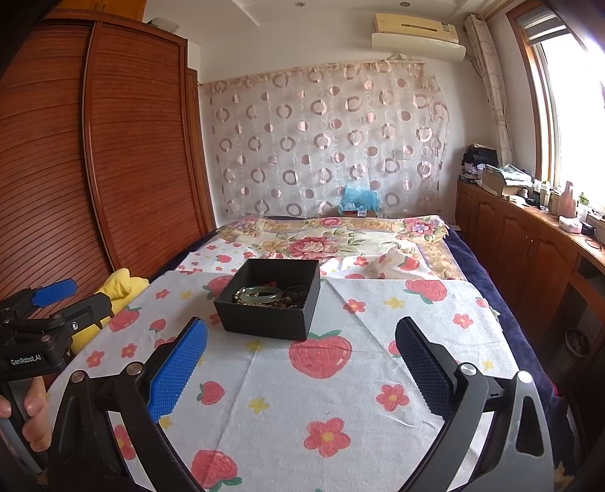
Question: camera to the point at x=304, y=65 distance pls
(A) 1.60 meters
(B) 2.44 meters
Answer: A

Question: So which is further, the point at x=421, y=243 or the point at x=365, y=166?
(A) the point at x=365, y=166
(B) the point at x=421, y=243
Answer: A

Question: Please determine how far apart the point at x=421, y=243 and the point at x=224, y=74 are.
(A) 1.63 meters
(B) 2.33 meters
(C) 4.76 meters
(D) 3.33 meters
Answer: B

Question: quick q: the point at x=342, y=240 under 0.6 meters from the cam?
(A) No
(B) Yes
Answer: A

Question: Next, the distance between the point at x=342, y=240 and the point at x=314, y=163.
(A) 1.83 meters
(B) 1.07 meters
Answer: B

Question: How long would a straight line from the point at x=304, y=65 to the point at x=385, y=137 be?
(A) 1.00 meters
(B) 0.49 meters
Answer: A

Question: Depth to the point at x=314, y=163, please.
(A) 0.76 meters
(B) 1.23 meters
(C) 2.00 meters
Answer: C

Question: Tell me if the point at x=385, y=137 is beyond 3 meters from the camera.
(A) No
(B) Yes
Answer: A

